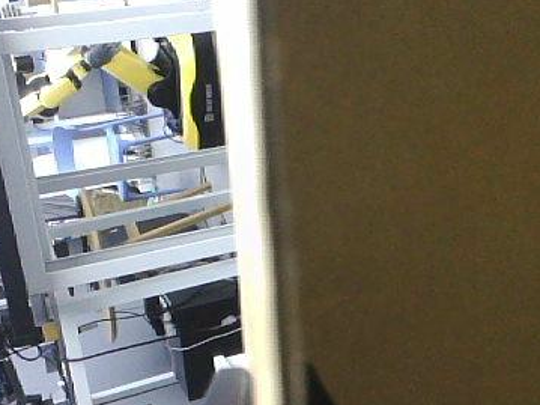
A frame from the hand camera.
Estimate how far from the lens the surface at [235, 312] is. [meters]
roughly 2.49 meters
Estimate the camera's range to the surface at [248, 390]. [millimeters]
roughly 105 millimeters
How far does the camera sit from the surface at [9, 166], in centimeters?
roughly 116 centimeters
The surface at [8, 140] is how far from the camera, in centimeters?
roughly 115 centimeters
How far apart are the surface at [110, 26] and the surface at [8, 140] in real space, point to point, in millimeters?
roughly 240 millimeters
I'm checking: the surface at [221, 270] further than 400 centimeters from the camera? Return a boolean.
false
